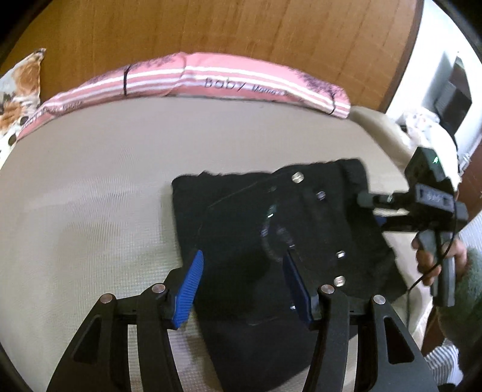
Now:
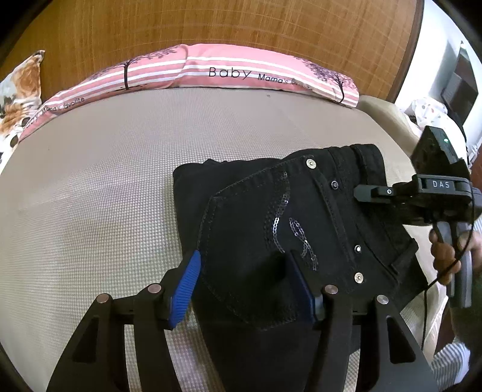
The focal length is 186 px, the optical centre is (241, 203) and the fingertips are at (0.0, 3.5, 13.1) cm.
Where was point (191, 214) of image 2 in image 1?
[189, 222]
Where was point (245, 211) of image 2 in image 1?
[236, 221]
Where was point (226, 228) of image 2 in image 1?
[219, 235]
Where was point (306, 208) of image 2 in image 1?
[293, 217]
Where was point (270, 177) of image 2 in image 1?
[261, 189]
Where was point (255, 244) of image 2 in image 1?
[248, 249]
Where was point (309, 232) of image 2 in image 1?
[296, 239]
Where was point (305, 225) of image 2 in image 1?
[292, 232]
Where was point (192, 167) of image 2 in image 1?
[190, 179]
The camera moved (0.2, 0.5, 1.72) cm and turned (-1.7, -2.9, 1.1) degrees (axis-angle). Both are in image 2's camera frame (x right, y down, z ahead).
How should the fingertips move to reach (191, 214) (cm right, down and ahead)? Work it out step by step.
Match in image 1: (189, 222)
Lens distortion: small
With the camera's turn undone = (189, 222) rotated by (1.7, 2.9, -1.1) degrees = (199, 217)
Parallax in x = 199 - 191 = 8 px, too small to triangulate
Depth by eye ~ 14.6 cm
Right of the camera = (x - centre x) * depth / focal length = (191 - 241) * 14.6 / 186 = -3.9 cm
Down from the camera = (y - centre y) * depth / focal length = (214 - 203) * 14.6 / 186 = 0.9 cm
From the fingertips = (right, down, depth) - fingertips = (-3.9, 0.9, 14.6) - (0.0, 3.5, 13.1) = (-3.9, -2.6, 1.5) cm
Between the fingers? no
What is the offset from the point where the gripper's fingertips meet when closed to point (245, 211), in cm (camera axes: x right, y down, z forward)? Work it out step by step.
Match in image 1: (236, 221)
Lens distortion: small
With the camera's turn undone = (236, 221) rotated by (1.7, 2.9, -1.1) degrees = (246, 215)
Parallax in y = 215 - 211 = 4 px, too small to triangulate
Depth by eye ~ 13.3 cm
Right of the camera = (x - centre x) * depth / focal length = (245 - 241) * 13.3 / 186 = 0.3 cm
Down from the camera = (y - centre y) * depth / focal length = (211 - 203) * 13.3 / 186 = 0.6 cm
From the fingertips = (right, down, depth) - fingertips = (0.3, 0.6, 13.3) - (0.0, 3.5, 13.1) = (0.3, -2.9, 0.2) cm
Between the fingers? no
